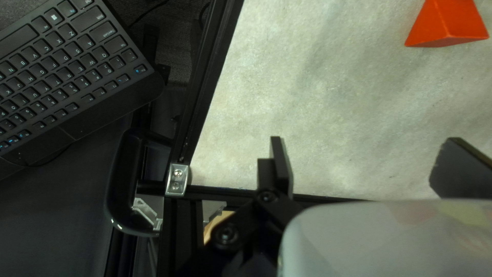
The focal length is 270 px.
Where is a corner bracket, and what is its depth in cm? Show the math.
Pixel: (177, 179)
Endpoints: (174, 196), (179, 164)
Size in the image = √((179 − 174)² + (196 − 164)²) = 32 px
Real size ≈ 3.4 cm
Distance from the camera = focal length × real size / size in the image = 270 × 3.4 / 32 = 28.7 cm
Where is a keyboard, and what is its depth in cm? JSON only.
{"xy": [67, 76], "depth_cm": 36.0}
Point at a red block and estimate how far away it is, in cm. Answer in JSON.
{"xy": [446, 23], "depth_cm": 20.2}
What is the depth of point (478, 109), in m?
0.317
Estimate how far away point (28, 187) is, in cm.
60.7
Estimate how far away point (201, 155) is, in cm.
28.0
